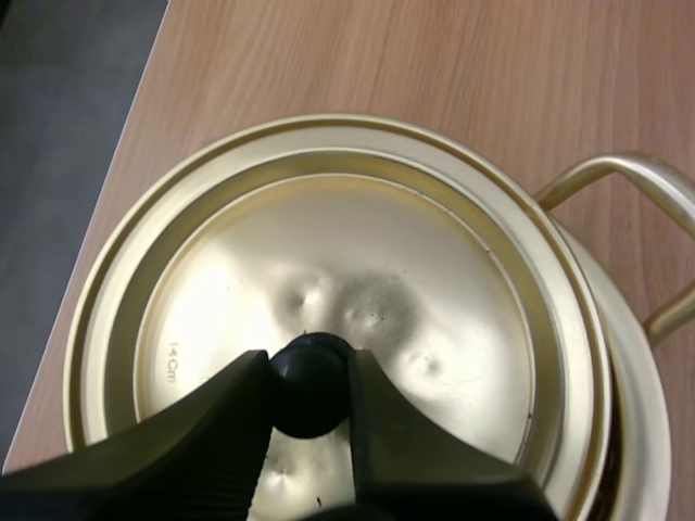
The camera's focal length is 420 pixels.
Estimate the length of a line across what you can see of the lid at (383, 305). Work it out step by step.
Physical span ≈ 16.4 cm
Edge pixels: (96, 264), (600, 336)
Apparent span = sqrt((600 - 96)^2 + (336 - 264)^2) = 509 px
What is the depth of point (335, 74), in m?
0.250
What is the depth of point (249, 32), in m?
0.275
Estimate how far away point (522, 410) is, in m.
0.131
